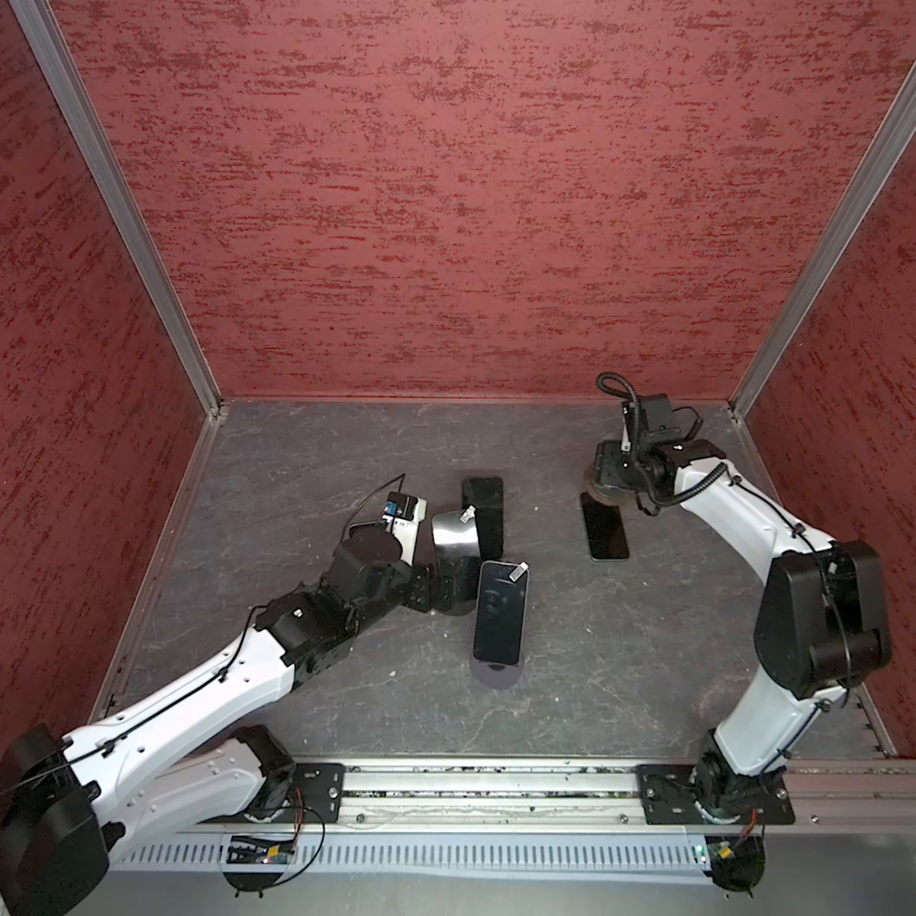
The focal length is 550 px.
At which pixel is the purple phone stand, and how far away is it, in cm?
(498, 675), 86.0 cm
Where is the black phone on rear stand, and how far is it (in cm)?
(488, 495), 93.8 cm
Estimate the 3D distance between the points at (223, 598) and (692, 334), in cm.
102.4
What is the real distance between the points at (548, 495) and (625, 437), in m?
0.33
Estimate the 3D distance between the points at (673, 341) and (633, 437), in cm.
48.6
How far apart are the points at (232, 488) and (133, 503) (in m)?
0.18
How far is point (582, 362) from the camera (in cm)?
118.0
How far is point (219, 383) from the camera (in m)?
1.24
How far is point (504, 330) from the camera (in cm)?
111.4
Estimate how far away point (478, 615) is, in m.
0.81
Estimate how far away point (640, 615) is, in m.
0.93
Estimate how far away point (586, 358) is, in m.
1.17
